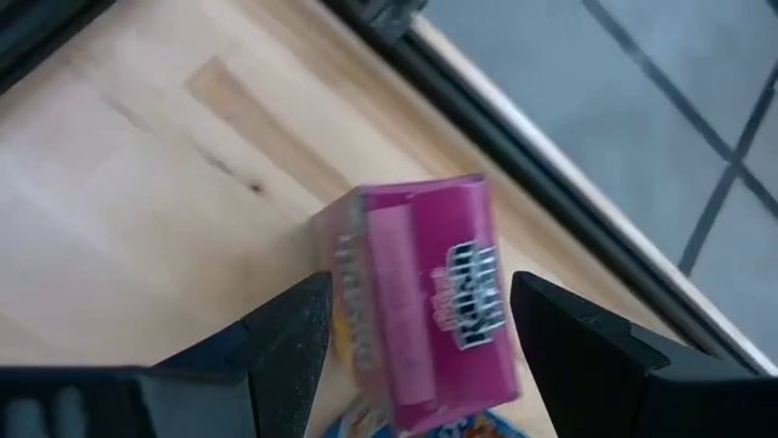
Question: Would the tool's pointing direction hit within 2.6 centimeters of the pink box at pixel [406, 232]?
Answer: Yep

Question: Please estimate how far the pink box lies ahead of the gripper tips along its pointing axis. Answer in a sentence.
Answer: The forward offset of the pink box from the gripper's fingertips along the gripper's pointing direction is 1.0 centimeters.

